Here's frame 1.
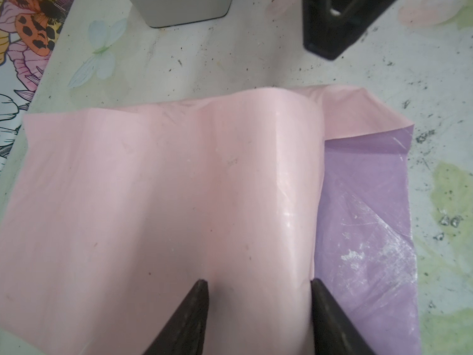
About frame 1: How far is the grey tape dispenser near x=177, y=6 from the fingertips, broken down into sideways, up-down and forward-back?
Left 3.4 inches; up 5.3 inches; forward 8.9 inches.
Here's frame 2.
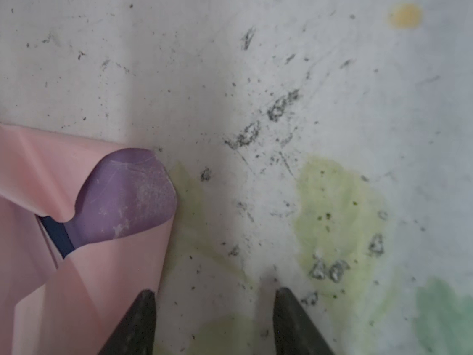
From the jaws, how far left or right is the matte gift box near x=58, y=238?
Left 2.9 inches.
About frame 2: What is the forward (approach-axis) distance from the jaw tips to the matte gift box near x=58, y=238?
1.6 inches.
